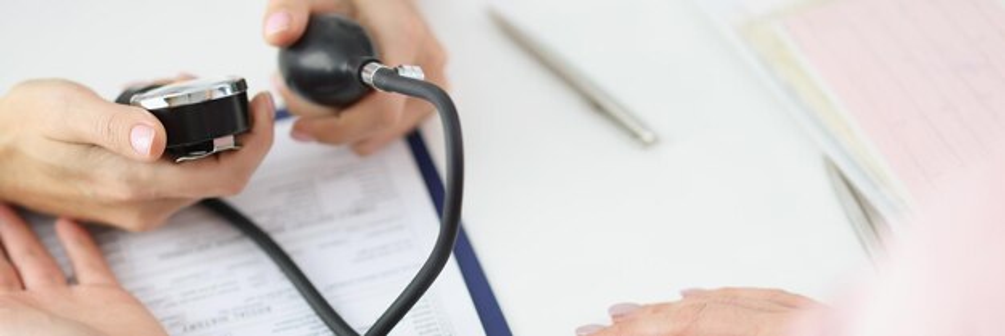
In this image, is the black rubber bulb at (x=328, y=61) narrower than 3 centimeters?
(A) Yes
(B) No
(B)
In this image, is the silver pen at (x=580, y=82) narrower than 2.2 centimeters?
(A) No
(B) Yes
(B)
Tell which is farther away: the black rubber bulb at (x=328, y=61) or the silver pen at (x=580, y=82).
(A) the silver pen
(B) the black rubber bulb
(A)
